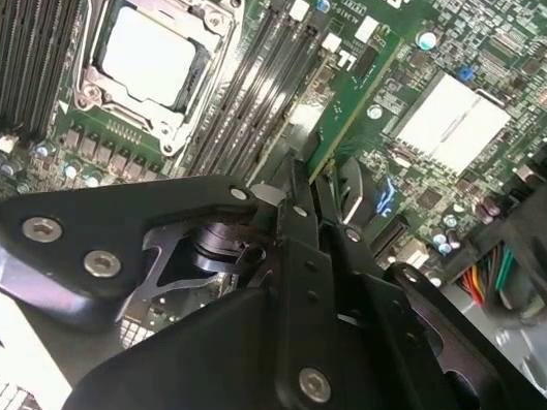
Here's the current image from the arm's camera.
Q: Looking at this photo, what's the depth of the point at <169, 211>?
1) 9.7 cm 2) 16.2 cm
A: 1) 9.7 cm
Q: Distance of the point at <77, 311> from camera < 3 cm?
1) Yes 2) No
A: 2) No
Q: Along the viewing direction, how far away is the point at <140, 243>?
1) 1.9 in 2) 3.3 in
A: 2) 3.3 in
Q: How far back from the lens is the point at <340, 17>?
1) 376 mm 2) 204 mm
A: 2) 204 mm
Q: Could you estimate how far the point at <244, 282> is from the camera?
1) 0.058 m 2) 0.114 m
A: 2) 0.114 m
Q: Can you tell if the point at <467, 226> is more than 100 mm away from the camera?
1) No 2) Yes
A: 2) Yes
